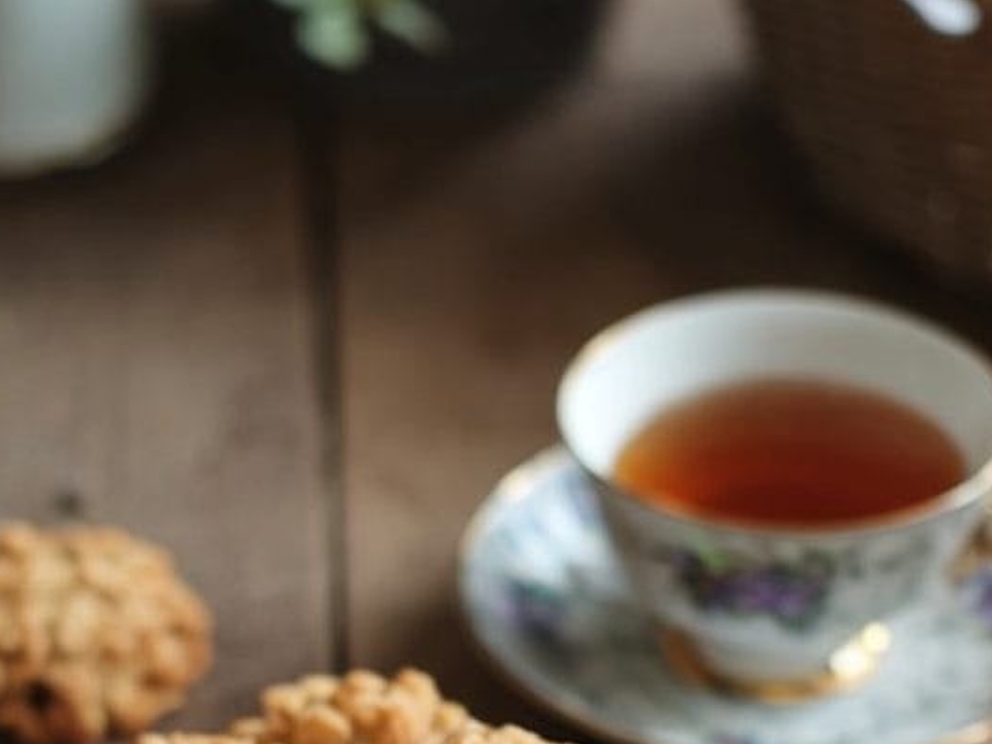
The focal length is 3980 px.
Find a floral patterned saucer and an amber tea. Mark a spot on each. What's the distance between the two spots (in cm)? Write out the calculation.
Floral patterned saucer: at (692, 722), depth ≈ 93.9 cm
Amber tea: at (788, 454), depth ≈ 96.6 cm
Difference in the image plane ≈ 7.0 cm
Depth difference = 96.6 - 93.9 = 2.7 cm
Total distance = √(difference in the image plane² + depth difference²) = √(7.0² + 2.7²) = 7.5 cm
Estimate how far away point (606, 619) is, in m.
0.98
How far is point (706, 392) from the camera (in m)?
0.97
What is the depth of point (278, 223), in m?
1.16
